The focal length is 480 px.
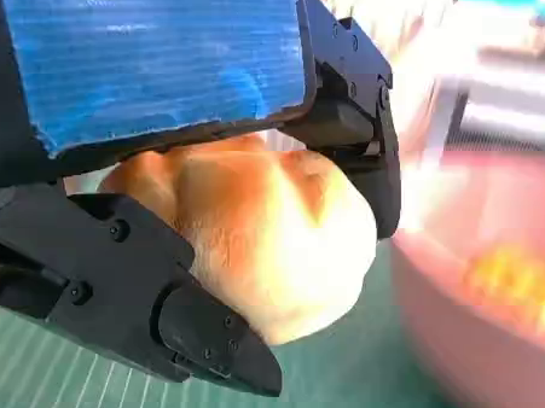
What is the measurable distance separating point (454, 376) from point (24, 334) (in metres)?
0.225

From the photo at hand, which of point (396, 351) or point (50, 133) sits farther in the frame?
point (396, 351)

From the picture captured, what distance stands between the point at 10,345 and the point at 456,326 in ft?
0.746

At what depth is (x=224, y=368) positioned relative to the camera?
10.0 centimetres

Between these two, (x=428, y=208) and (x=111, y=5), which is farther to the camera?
(x=428, y=208)

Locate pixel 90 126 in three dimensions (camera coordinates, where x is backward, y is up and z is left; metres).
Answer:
(-0.062, 0.010, 0.023)

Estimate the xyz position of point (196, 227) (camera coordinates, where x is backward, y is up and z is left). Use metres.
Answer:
(-0.101, -0.005, 0.016)

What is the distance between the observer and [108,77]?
0.206ft

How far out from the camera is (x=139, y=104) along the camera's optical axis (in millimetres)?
66

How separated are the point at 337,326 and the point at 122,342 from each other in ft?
0.763

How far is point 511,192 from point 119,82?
12.36 inches

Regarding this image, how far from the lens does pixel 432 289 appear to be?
191 millimetres

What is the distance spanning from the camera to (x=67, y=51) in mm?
59

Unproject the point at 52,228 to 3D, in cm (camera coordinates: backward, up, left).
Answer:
(-7.5, -0.4, 3.3)

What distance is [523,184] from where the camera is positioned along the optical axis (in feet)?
1.032

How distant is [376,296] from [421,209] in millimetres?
75

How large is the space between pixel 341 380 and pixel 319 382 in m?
0.012

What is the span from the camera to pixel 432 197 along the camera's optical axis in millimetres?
300

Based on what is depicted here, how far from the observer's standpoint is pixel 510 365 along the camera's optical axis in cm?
17.5

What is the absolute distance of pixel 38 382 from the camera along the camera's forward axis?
243 millimetres
